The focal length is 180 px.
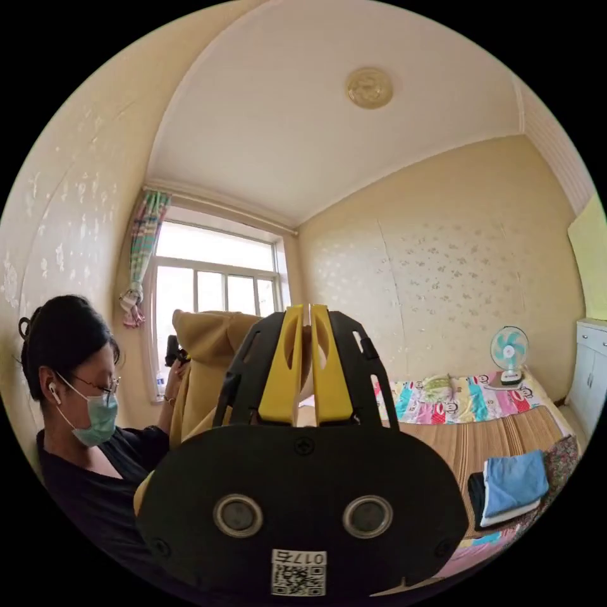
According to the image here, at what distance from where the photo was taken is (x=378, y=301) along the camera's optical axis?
207.1 cm

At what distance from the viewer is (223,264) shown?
229.9cm

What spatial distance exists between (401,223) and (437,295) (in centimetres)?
95.7

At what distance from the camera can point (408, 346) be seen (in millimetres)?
1806

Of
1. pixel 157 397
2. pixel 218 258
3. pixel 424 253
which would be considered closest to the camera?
pixel 157 397

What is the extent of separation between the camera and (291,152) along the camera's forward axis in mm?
1602

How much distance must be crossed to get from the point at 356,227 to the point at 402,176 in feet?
3.23

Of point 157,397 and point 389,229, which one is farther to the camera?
point 389,229

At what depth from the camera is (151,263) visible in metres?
1.56

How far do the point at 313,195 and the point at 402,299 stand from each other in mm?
1980

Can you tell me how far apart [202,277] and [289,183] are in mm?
1757

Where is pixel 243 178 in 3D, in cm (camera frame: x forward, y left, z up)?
(189.0, 80.6, 173.4)

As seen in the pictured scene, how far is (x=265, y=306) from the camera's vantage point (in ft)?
8.84

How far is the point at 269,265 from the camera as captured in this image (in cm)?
294.5

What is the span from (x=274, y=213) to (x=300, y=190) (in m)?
0.63

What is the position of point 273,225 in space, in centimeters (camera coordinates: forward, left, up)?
(273.7, 50.7, 140.3)

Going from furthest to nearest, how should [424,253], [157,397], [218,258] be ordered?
[218,258] > [424,253] > [157,397]

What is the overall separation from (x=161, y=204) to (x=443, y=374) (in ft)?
12.20

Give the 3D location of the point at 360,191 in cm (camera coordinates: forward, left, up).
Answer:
(218.5, -83.5, 172.3)

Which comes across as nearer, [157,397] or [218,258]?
[157,397]

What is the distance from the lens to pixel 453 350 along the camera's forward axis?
1.44 metres

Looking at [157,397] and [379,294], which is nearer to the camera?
[157,397]

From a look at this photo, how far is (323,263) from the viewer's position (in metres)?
2.68
